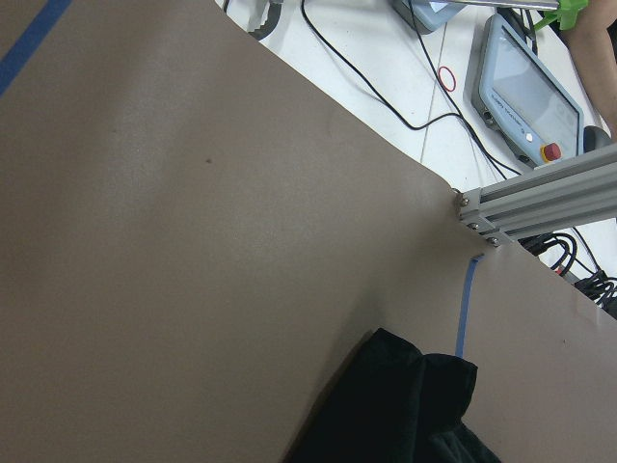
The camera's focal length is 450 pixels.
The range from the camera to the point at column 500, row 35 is 0.77 metres.
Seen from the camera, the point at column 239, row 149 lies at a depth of 0.32 metres.
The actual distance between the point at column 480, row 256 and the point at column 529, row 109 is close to 0.44 metres.
